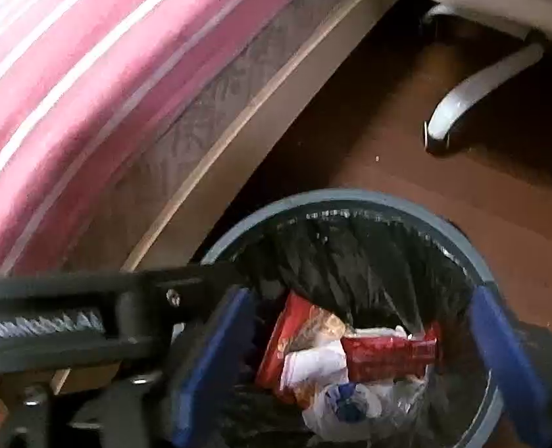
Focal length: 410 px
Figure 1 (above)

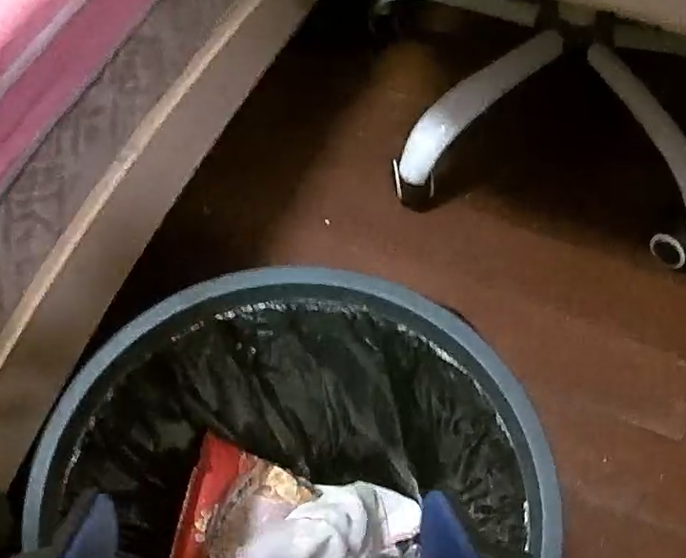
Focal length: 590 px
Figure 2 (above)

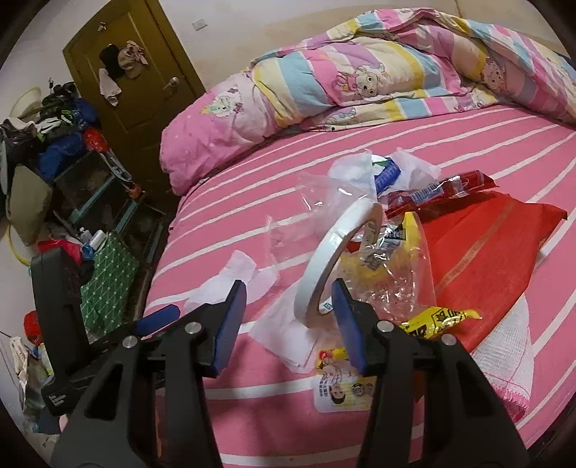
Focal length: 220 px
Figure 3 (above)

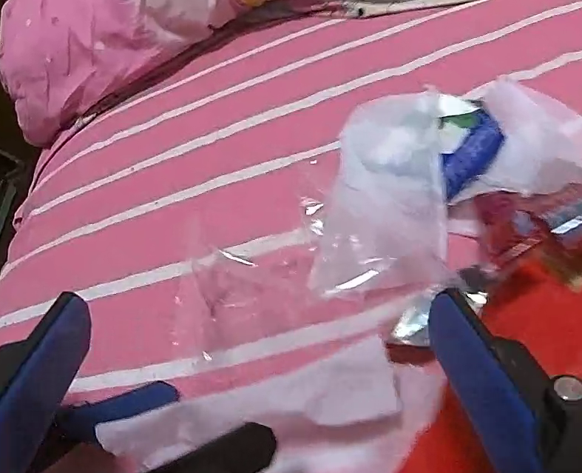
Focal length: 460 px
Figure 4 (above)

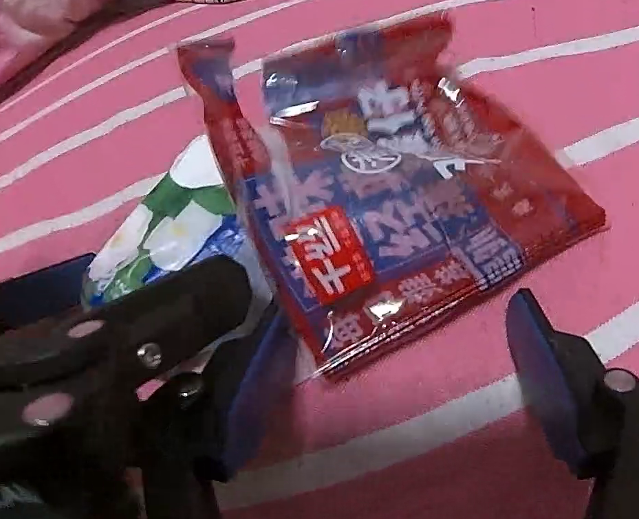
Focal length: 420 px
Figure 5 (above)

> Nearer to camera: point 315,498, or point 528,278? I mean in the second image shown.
Point 315,498 is nearer the lens.
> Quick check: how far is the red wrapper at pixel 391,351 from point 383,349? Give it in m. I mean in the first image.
~0.010 m
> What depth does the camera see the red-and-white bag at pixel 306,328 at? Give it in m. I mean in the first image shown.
Close to 0.471 m.
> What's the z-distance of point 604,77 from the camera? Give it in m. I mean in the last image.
0.149 m, roughly.
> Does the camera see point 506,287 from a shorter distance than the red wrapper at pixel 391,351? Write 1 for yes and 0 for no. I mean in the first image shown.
0
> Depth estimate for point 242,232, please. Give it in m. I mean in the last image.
I'd estimate 0.120 m.
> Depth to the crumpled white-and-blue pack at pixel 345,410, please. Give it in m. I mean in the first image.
Approximately 0.461 m.
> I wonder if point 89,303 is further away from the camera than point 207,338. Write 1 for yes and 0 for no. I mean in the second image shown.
1
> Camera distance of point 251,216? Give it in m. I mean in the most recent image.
0.119 m or so.
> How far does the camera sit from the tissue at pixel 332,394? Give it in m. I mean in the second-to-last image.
0.156 m, roughly.
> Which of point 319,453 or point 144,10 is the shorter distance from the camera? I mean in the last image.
Closer: point 319,453
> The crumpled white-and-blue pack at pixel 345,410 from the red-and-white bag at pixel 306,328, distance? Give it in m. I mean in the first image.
They're about 0.118 m apart.
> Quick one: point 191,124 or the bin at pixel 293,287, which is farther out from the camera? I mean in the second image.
Point 191,124 is further away.
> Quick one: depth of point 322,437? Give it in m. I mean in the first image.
Around 0.437 m.
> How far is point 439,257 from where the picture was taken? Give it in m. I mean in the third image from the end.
Close to 0.121 m.
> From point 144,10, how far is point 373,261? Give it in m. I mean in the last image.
Straight line: 0.354 m.
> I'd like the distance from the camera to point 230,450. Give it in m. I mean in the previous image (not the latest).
0.129 m.
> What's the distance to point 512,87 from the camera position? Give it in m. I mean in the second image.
0.648 m or so.
